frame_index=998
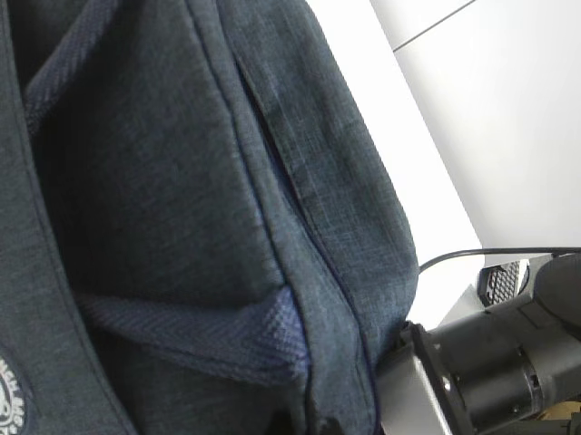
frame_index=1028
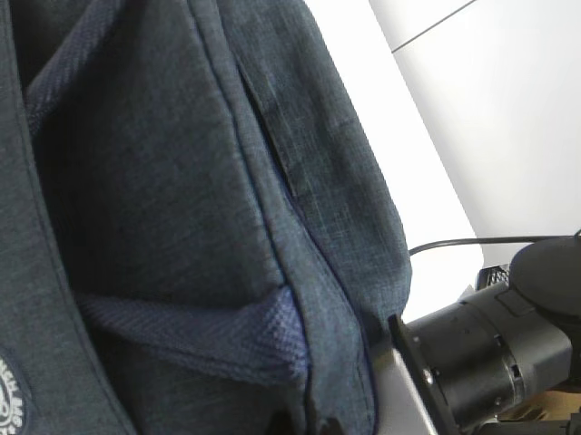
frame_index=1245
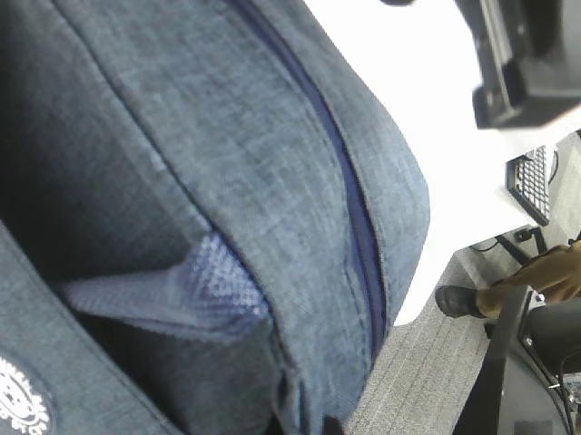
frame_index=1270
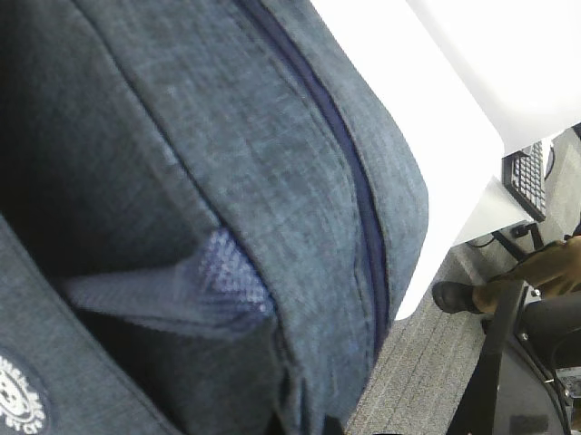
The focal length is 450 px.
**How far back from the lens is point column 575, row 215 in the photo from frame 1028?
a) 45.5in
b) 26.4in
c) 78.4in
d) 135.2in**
b)

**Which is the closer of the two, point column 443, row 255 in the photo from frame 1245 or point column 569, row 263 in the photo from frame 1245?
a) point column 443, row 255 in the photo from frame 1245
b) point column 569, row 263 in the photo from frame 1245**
a)

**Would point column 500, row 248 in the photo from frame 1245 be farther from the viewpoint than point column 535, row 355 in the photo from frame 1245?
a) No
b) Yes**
b)

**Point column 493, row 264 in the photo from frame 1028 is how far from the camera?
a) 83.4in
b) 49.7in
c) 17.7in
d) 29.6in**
d)

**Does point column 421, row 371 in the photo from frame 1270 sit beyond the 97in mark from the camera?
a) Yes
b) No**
b)

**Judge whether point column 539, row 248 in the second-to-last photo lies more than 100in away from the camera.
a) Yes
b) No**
b)

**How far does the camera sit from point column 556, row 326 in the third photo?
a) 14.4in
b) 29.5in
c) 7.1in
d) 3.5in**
a)

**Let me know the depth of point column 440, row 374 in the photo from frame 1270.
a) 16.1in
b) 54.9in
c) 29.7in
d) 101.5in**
b)

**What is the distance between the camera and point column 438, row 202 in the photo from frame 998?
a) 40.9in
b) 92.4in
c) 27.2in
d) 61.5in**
c)

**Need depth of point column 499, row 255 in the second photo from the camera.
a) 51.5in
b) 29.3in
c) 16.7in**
b)

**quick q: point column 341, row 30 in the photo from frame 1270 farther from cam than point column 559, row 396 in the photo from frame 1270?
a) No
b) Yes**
b)

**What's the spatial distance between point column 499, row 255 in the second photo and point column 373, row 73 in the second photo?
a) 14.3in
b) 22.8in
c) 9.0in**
a)

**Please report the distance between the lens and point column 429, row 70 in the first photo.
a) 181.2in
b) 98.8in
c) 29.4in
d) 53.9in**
c)

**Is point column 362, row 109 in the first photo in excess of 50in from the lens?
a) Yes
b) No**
b)

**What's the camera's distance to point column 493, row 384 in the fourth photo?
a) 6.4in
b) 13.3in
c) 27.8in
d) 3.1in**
b)

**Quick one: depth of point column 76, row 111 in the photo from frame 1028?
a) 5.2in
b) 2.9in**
a)

